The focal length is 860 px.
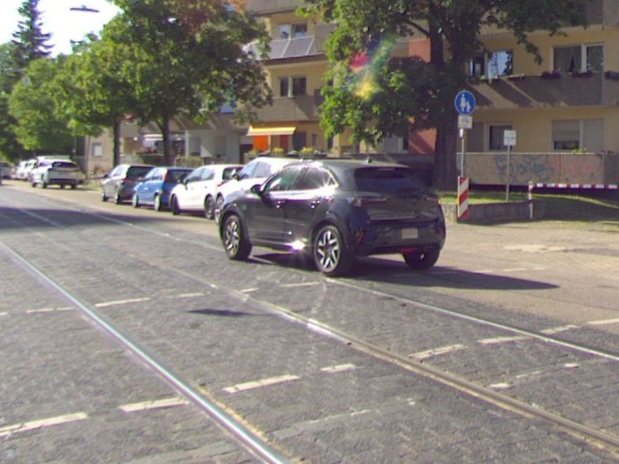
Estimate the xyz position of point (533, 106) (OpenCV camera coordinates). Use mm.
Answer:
(8514, -4580, 32014)

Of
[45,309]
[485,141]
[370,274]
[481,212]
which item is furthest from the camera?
[485,141]

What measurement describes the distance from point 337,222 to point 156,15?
2721 centimetres

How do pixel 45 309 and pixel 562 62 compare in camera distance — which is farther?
pixel 562 62

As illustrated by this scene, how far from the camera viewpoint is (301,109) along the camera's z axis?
43100mm

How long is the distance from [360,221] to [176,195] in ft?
53.8

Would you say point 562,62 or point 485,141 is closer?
point 562,62

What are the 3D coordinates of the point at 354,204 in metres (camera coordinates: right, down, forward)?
(0.60, -0.34, 11.31)

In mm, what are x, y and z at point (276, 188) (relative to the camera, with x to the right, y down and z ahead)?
(-446, -607, 12883)

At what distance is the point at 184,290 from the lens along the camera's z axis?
997cm

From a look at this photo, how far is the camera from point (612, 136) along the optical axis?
97.2 feet

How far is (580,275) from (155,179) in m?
20.3

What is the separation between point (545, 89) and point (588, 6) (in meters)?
3.26

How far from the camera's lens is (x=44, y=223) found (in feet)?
66.8

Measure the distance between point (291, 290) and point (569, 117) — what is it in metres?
23.7

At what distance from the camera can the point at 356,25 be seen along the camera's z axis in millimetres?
26007

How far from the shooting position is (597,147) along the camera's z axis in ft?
93.5

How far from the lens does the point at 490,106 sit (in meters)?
33.5

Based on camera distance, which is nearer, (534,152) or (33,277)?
(33,277)

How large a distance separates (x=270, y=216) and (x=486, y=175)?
20534 mm

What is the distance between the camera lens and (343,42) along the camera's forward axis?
93.1 feet

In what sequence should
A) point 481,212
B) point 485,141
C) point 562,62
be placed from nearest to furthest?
point 481,212
point 562,62
point 485,141

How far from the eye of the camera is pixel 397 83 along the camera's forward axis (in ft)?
87.5
